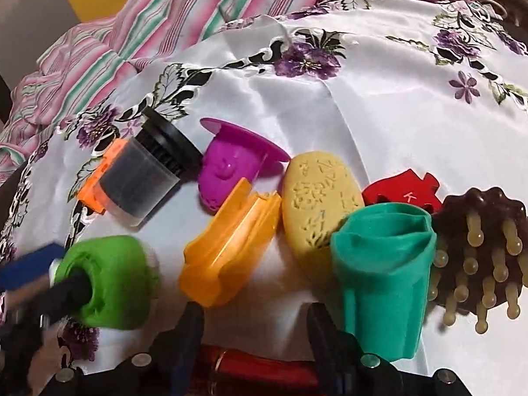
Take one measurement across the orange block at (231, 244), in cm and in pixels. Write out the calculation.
True size ≈ 3.1 cm
Edges: (205, 229), (259, 261)
Apparent size = sqrt((259 - 205)^2 + (261 - 229)^2) = 63 px
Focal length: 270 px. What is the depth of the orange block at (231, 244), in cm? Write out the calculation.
Depth = focal length * true size / apparent size = 270 * 3.1 / 63 = 13.3 cm
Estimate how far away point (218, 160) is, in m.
0.14
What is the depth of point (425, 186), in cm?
12.4
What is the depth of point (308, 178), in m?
0.13
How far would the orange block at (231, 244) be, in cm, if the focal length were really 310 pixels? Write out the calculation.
Depth = focal length * true size / apparent size = 310 * 3.1 / 63 = 15.3 cm
